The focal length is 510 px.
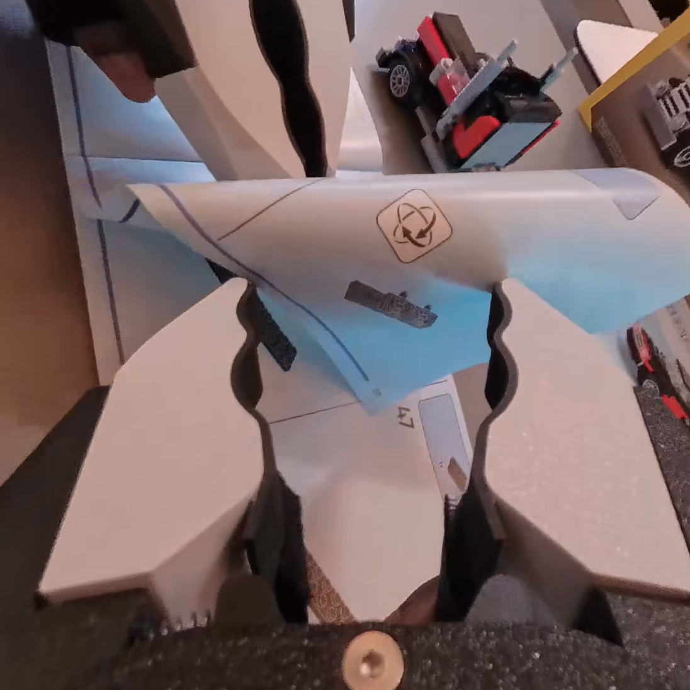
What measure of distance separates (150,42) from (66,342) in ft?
0.290

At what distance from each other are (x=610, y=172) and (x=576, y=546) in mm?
124

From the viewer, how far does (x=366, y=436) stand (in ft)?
0.614

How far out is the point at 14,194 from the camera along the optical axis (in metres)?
0.162

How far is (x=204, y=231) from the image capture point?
12.7cm

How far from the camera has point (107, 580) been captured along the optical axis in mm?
65

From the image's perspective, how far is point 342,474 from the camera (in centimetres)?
17.9

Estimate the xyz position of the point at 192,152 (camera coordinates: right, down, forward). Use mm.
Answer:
(-56, -73, 191)

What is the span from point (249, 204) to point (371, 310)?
0.144ft

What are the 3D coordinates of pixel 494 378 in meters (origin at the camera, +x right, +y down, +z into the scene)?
(0.032, 0.007, 0.104)

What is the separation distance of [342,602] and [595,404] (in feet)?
0.378

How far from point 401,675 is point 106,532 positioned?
0.042 metres

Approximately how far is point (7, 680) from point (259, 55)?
12.8 cm

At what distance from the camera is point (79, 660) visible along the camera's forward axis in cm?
5.8

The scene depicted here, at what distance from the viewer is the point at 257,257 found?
132 millimetres

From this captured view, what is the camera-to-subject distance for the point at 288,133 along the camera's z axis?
5.34 inches

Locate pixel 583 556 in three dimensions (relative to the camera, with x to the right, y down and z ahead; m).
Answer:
(0.031, 0.026, 0.064)

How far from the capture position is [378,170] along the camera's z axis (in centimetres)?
23.0
